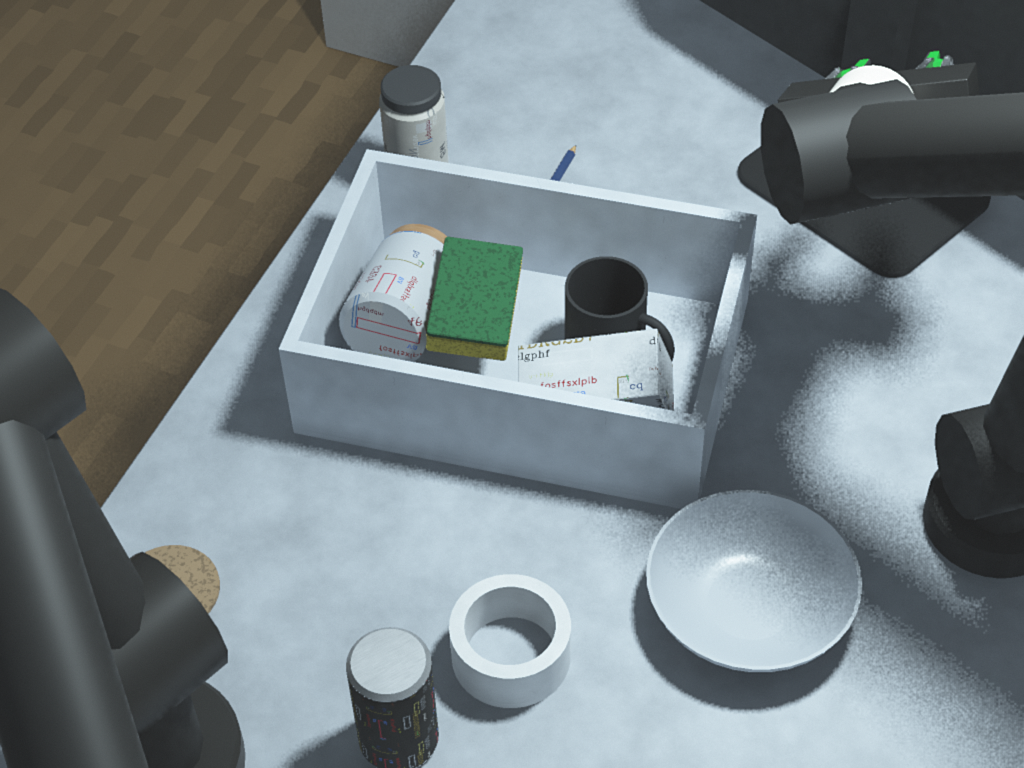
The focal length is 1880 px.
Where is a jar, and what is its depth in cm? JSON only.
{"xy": [395, 295], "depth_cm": 168.2}
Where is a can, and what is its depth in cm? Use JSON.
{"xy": [393, 698], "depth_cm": 142.6}
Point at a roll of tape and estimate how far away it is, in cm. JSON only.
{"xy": [506, 604], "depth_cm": 159.3}
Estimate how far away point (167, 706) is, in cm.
137.8
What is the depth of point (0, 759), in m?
1.533
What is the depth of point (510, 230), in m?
1.824
